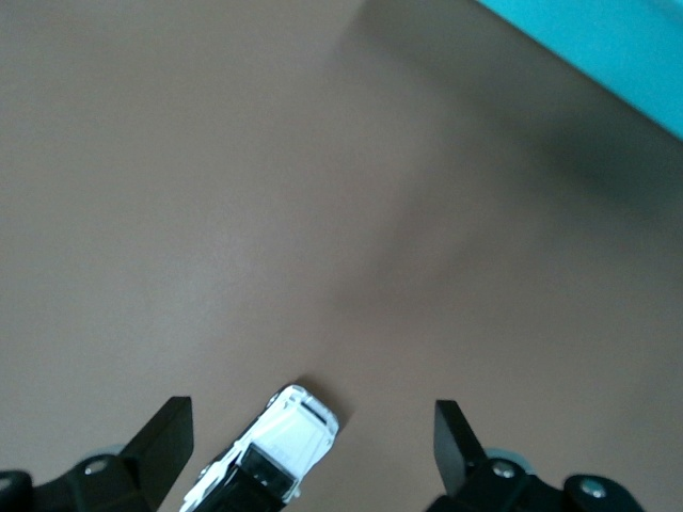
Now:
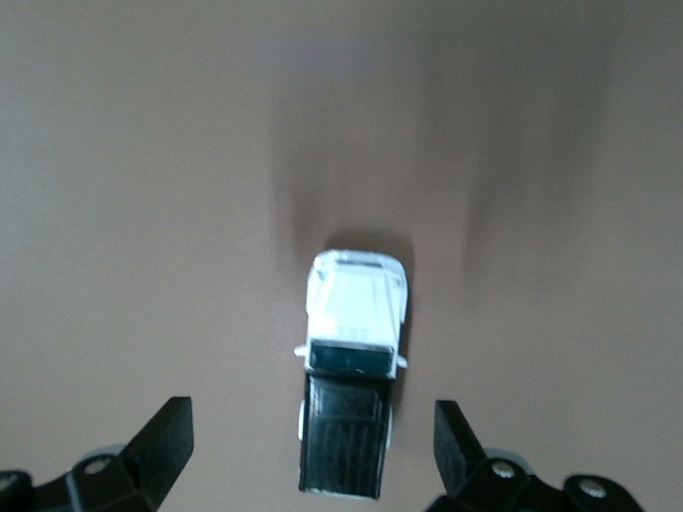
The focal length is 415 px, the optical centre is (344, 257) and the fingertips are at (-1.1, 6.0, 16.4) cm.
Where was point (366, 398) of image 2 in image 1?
[260, 506]
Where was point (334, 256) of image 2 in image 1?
[302, 397]
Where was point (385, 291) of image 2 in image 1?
[317, 442]
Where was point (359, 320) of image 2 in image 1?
[289, 449]
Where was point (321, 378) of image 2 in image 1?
[241, 473]
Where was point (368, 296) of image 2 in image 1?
[306, 438]
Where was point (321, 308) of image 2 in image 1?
[271, 426]
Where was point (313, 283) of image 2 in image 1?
[277, 405]
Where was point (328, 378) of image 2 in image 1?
[244, 475]
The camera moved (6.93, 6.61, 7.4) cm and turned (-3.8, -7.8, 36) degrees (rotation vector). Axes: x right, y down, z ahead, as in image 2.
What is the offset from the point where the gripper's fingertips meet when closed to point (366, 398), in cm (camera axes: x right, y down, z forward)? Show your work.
In image 1: (260, 506)
Lens distortion: small
With the camera's turn undone = (260, 506) rotated by (3.8, 7.8, -36) degrees = (464, 458)
Disparity in x = 464 − 366 = 98 px
Pixels from centre = 464 − 344 = 120 px
Depth = (focal length × move right − pixels from centre × move ahead) / disparity = (415 × 6.93 − 120 × 7.4) / 98 = (2875.95 − 888) / 98 = 1987.95 / 98 = 20.3 cm
Right of the camera = (x − centre x) × depth / focal length = (366 − 344) × 20.3 / 415 = 1.1 cm
Down from the camera = (y − centre y) × depth / focal length = (398 − 257) × 20.3 / 415 = 6.9 cm
Offset = (right, down, depth) − fingertips = (1.1, 6.9, 20.3) − (-1.1, 6.0, 16.4) = (2.2, 0.9, 3.9) cm
Is that point where the fingertips would close? no
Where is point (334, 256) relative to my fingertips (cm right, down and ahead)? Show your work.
In image 1: (302, 397)
Lens distortion: small
With the camera's turn undone = (302, 397) rotated by (3.8, 7.8, -36) degrees = (436, 351)
Disparity in x = 436 − 334 = 102 px
Pixels from centre = 436 − 344 = 92 px
Depth = (focal length × move right − pixels from centre × move ahead) / disparity = (415 × 6.93 − 92 × 7.4) / 102 = (2875.95 − 680.8) / 102 = 2195.15 / 102 = 21.5 cm
Right of the camera = (x − centre x) × depth / focal length = (334 − 344) × 21.5 / 415 = -0.5 cm
Down from the camera = (y − centre y) × depth / focal length = (256 − 257) × 21.5 / 415 = -0.1 cm
Offset = (right, down, depth) − fingertips = (-0.5, -0.1, 21.5) − (-1.1, 6.0, 16.4) = (0.6, -6.1, 5.1) cm
Is that point where the fingertips would close? no
